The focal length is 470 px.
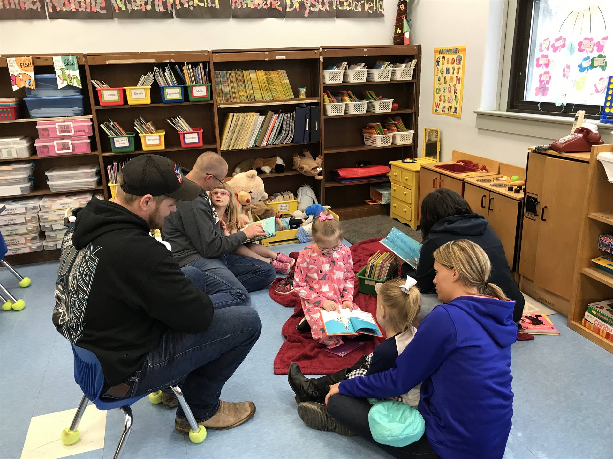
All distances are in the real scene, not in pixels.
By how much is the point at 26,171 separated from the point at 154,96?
1.27 meters

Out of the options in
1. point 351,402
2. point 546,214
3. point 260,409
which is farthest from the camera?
point 546,214

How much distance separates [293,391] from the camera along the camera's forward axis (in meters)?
2.29

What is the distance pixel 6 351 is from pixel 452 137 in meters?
3.96

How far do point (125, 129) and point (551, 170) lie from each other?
11.6 ft

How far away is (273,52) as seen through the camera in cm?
429

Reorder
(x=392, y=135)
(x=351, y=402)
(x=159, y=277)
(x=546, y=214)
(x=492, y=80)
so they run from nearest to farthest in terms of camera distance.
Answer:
(x=159, y=277), (x=351, y=402), (x=546, y=214), (x=492, y=80), (x=392, y=135)

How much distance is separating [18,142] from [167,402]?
2.80 meters

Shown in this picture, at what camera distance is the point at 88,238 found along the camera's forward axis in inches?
60.2

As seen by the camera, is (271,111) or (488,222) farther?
(271,111)

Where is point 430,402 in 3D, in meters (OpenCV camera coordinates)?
(0.43, 0.61, 1.65)

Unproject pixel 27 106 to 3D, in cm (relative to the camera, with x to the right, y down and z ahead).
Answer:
(-226, -100, 381)

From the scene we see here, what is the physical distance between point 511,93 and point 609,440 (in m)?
2.91

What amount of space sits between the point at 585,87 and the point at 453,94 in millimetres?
1270

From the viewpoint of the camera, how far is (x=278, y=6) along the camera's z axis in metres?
4.41

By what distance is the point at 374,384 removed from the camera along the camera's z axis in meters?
1.74

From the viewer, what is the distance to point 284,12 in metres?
4.45

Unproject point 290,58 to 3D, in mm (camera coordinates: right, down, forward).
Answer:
(-149, -1582, 4359)

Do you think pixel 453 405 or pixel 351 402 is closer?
pixel 453 405

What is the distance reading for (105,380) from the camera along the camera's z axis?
1545 millimetres

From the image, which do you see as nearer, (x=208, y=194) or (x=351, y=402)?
(x=351, y=402)

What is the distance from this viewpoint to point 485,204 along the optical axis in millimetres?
3490

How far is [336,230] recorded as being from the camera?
8.68 feet
